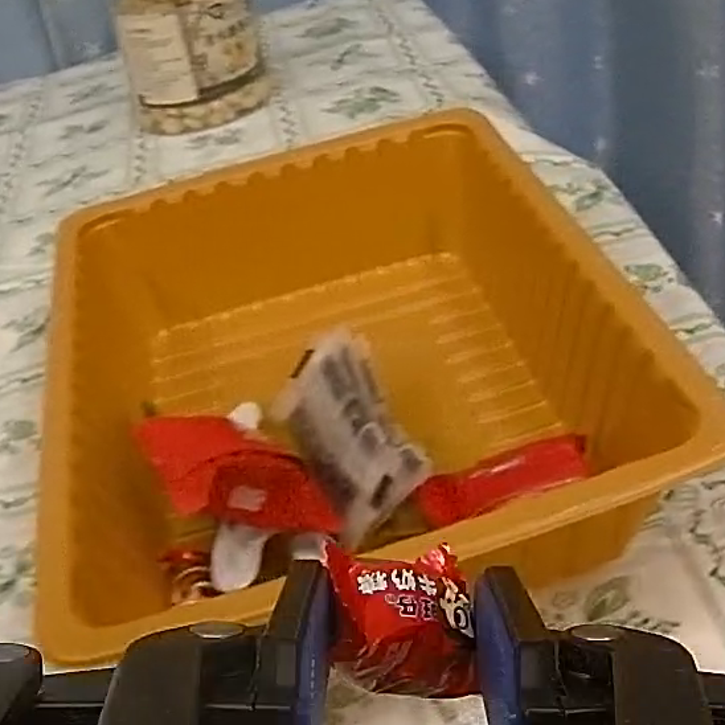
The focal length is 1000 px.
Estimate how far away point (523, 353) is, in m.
0.424
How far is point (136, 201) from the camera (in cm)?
46.1
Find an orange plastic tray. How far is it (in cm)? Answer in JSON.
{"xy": [416, 233], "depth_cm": 49.0}
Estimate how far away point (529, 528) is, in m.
0.267
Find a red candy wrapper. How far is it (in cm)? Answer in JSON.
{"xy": [401, 615], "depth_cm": 13.0}
